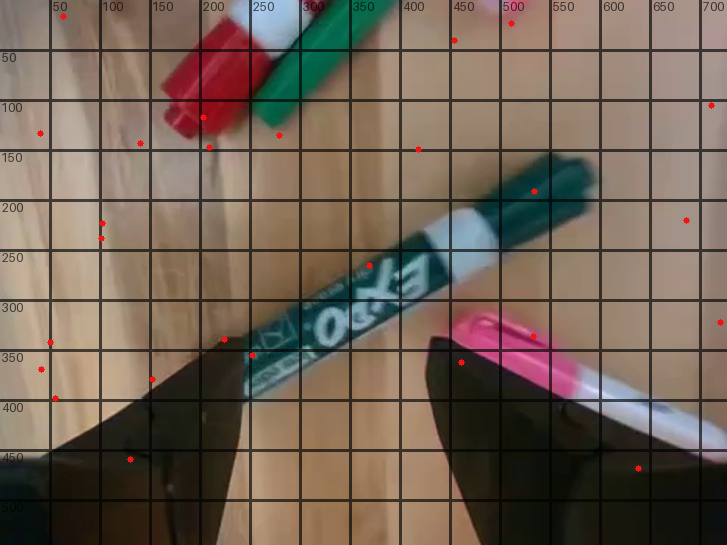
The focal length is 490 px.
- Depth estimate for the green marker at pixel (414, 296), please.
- around 12 cm
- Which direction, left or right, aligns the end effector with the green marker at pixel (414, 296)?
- right
